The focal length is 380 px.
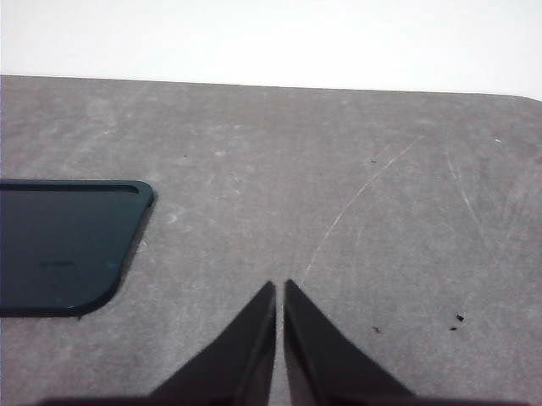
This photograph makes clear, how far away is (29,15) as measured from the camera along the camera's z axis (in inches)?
24.01

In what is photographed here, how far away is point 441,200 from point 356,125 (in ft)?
0.661

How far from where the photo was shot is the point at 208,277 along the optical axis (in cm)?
28.6

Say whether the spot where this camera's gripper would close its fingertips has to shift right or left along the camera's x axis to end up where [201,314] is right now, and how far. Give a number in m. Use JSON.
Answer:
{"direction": "left", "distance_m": 0.052}

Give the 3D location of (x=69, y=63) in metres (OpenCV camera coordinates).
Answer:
(-0.354, -0.236, 0.651)

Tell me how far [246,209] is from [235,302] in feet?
0.377

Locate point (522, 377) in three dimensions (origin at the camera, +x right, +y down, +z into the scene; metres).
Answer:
(0.147, 0.106, 0.229)

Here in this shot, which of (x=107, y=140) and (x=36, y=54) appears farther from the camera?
(x=36, y=54)

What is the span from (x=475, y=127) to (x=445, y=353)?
430 millimetres

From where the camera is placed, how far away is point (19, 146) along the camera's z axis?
17.47 inches

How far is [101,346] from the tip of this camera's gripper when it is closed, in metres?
0.165

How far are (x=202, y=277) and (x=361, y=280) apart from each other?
0.120 metres

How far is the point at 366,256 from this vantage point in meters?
0.314

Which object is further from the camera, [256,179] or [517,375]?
[256,179]

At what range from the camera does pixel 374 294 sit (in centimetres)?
27.9

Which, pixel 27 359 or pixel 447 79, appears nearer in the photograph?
pixel 27 359

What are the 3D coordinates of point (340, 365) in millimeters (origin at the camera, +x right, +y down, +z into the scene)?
(12, 32, 75)

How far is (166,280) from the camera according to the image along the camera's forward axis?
0.923 feet

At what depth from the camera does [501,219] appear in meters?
0.370

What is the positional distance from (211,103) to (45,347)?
0.439 metres

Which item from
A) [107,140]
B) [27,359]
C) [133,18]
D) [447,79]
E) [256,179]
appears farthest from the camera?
[447,79]

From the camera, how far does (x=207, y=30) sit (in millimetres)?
625

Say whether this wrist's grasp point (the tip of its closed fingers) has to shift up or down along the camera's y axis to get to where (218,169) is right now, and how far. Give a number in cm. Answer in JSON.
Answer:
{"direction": "up", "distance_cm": 6.6}

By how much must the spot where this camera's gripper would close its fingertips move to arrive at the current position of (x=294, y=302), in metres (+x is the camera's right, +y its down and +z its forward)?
(0.003, -0.002, -0.020)

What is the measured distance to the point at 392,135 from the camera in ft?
1.721

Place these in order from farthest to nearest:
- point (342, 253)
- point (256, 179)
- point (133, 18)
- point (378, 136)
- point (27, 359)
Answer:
1. point (133, 18)
2. point (378, 136)
3. point (256, 179)
4. point (342, 253)
5. point (27, 359)

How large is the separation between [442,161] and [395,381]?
17.50 inches
